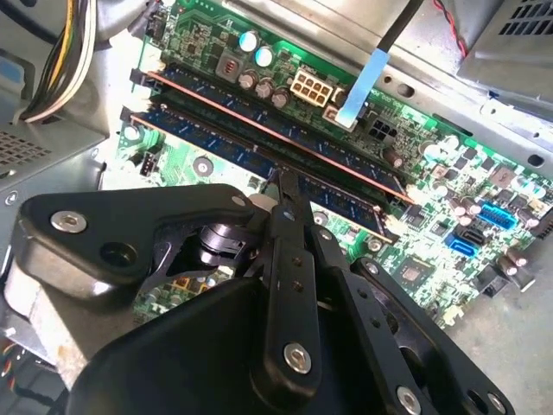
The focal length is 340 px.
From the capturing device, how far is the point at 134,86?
0.557 ft

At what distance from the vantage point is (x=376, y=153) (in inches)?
7.28

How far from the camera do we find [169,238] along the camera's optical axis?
91 mm

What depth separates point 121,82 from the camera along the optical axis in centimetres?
18.8

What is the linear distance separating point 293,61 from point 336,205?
0.241 feet

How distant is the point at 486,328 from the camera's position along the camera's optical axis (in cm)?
20.8

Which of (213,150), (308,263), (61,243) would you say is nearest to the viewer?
(61,243)

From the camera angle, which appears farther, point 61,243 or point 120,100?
point 120,100

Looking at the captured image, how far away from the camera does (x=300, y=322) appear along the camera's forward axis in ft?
0.23

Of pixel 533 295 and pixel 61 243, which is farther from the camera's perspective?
pixel 533 295

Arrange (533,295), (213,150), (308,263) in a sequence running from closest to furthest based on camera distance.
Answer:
(308,263) → (213,150) → (533,295)

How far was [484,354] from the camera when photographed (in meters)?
0.20

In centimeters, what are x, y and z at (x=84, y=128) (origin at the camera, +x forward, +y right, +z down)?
(19.7, -11.1, -4.6)

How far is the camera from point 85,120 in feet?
0.66

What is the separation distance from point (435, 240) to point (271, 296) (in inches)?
6.44

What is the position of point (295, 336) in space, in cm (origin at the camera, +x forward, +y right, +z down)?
(6.7, 0.4, 2.6)

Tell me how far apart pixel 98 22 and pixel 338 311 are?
185mm

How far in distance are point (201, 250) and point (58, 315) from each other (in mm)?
48

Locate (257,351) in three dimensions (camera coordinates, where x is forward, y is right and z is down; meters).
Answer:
(0.065, -0.003, 0.027)

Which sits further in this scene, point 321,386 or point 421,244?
point 421,244

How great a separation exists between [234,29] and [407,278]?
178mm

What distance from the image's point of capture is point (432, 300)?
226mm

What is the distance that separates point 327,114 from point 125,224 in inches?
4.80
